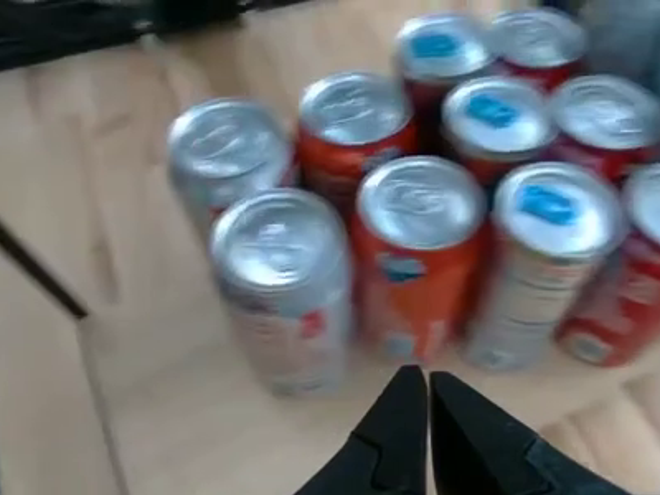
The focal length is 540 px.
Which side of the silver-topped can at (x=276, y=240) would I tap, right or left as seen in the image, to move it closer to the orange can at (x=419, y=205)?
left
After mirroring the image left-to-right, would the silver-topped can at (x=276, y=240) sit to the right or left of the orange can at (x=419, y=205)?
right
